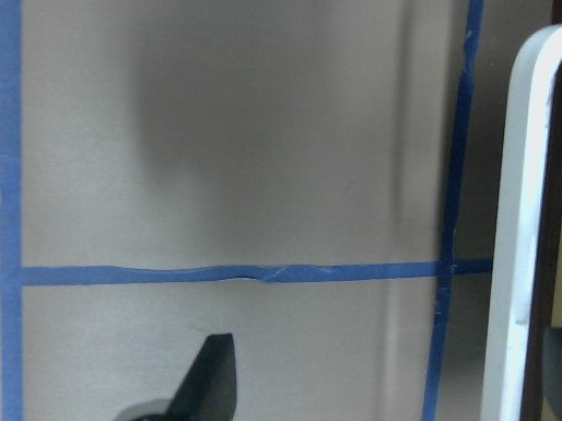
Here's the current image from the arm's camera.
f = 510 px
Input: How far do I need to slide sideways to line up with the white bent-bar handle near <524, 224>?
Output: 1.9 inches to the right
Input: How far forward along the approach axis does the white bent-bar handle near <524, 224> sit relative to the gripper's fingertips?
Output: 0.7 inches
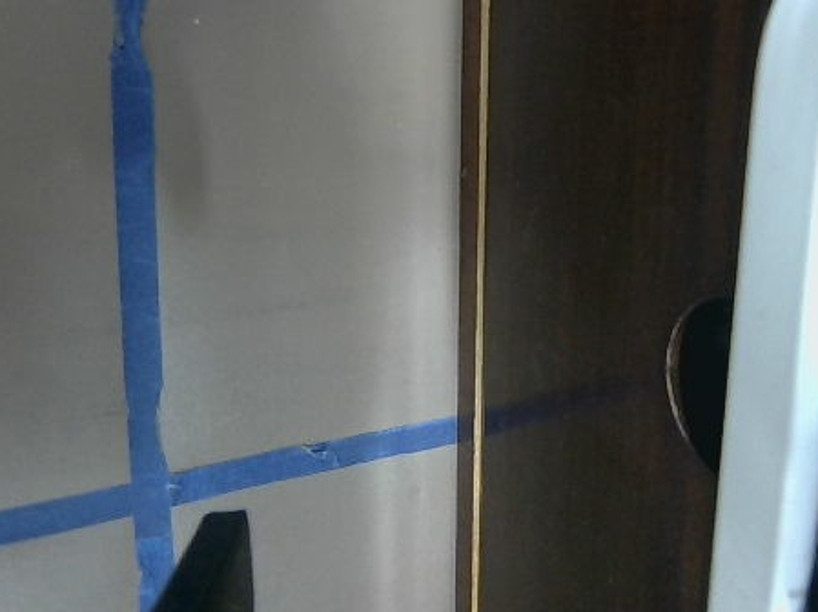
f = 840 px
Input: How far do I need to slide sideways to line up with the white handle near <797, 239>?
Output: 1.6 inches to the right
